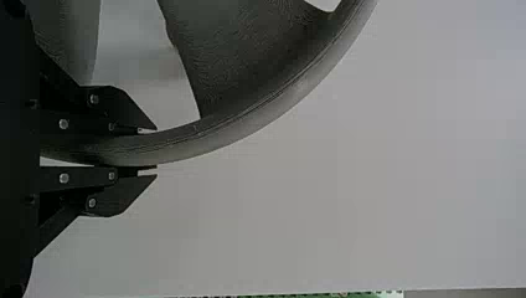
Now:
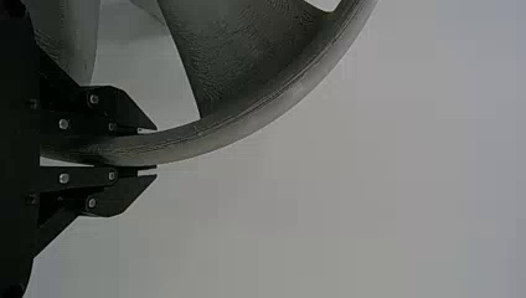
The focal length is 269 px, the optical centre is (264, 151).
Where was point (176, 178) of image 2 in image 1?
[203, 192]
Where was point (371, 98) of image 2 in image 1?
[357, 129]
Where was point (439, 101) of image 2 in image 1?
[407, 132]
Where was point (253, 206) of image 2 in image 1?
[266, 215]
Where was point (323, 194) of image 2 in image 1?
[321, 204]
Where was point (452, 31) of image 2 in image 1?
[414, 80]
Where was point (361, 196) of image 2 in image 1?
[350, 206]
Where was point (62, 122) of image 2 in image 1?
on the gripper
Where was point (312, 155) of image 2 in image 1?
[312, 174]
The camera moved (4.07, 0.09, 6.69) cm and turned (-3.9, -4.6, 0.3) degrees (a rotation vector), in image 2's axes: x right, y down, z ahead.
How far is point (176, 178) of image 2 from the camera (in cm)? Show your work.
Same point in image 1: (203, 192)
Lens distortion: small
Corrected for the turn = (203, 192) rotated by (3.9, 4.6, -0.3) degrees = (226, 173)
Disparity in x = 226 − 176 = 50 px
Pixels from centre = 226 − 264 = -38 px
Depth = (focal length × move right − pixels from centre × move ahead) ÷ disparity = (269 × 4.07 − (-38) × 6.69) ÷ 50 = (1094.83 − (-254.22)) ÷ 50 = 1349.05 ÷ 50 = 27.0 cm
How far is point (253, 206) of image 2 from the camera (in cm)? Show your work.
Same point in image 1: (266, 215)
Lens distortion: small
Corrected for the turn = (266, 215) rotated by (3.9, 4.6, -0.3) degrees = (288, 196)
Disparity in x = 288 − 253 = 35 px
Pixels from centre = 288 − 264 = 24 px
Depth = (focal length × move right − pixels from centre × move ahead) ÷ disparity = (269 × 4.07 − 24 × 6.69) ÷ 35 = (1094.83 − 160.56) ÷ 35 = 934.27 ÷ 35 = 26.7 cm
